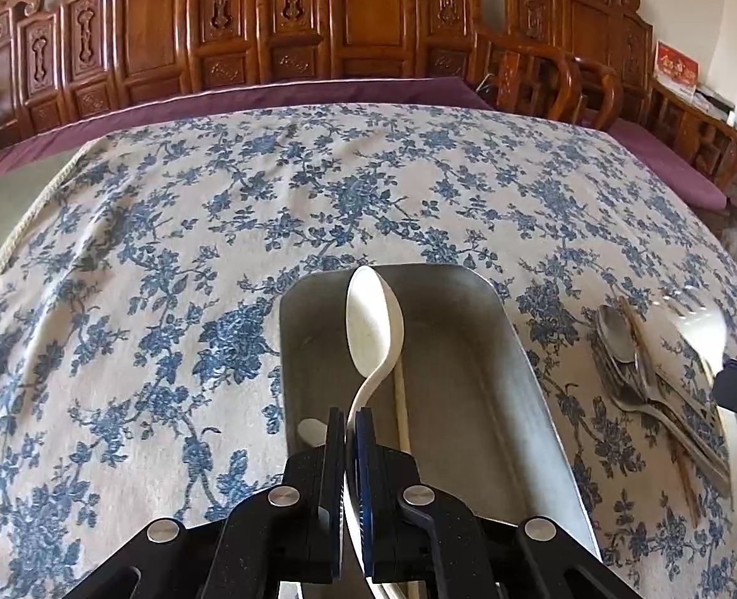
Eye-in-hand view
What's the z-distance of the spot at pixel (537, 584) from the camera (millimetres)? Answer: Close to 50mm.
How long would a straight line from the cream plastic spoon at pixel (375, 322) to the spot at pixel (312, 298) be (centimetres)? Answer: They're about 5.8cm apart.
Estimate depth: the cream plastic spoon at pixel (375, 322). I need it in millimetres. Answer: Approximately 179mm.
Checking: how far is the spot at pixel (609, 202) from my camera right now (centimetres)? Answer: It's about 42.7cm away.
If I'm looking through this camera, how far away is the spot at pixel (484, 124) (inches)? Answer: Roughly 21.8in from the viewpoint.
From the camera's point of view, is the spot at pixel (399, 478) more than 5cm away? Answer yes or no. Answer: Yes
